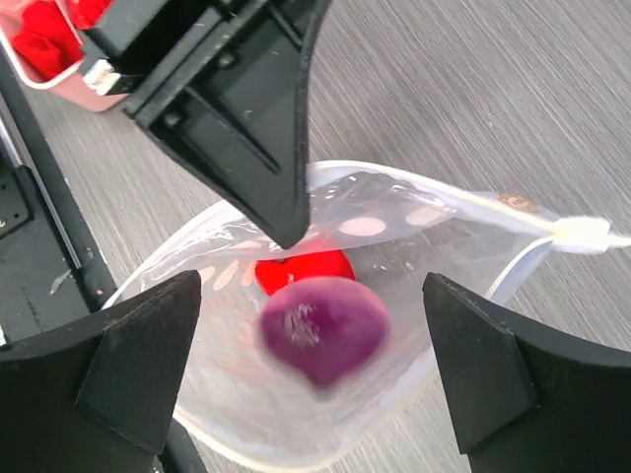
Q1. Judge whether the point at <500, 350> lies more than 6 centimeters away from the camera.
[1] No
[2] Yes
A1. 2

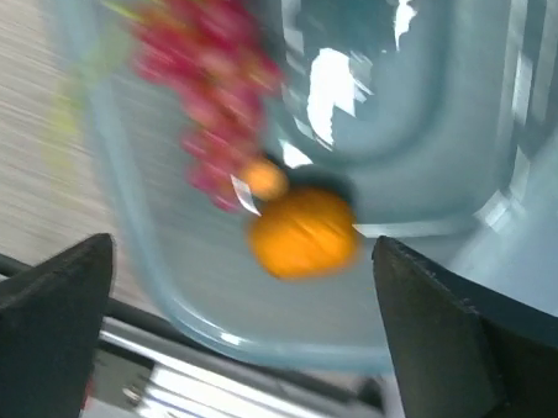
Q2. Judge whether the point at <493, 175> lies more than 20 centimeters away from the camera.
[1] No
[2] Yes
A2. 2

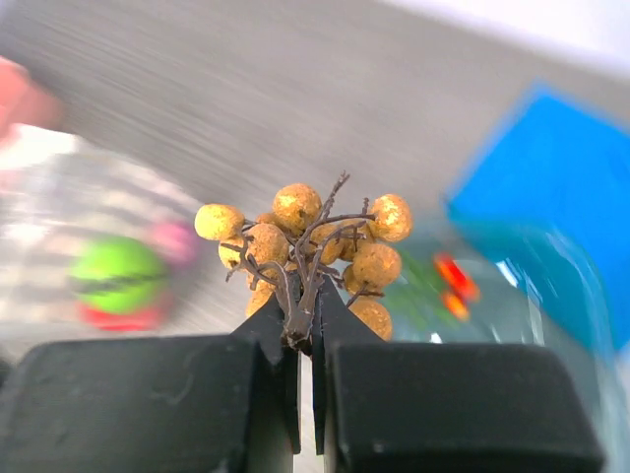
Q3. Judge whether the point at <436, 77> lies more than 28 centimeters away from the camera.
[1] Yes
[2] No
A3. 1

